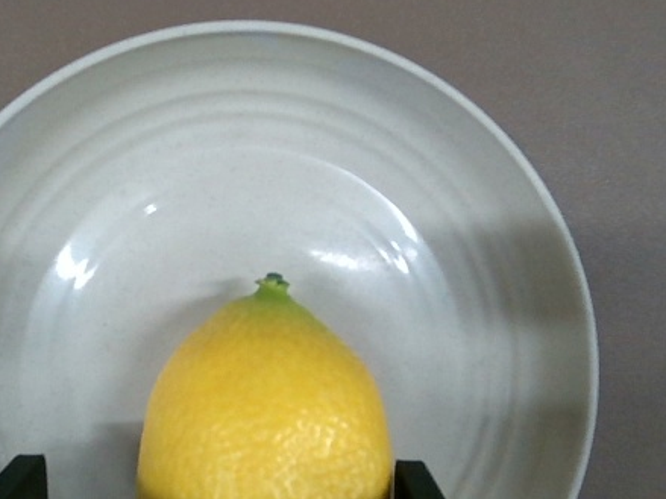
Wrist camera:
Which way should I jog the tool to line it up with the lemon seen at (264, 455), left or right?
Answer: right
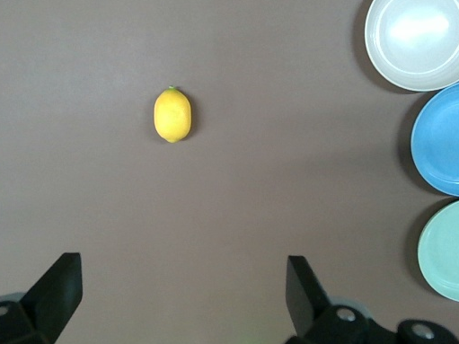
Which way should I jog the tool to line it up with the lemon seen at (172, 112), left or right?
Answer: left
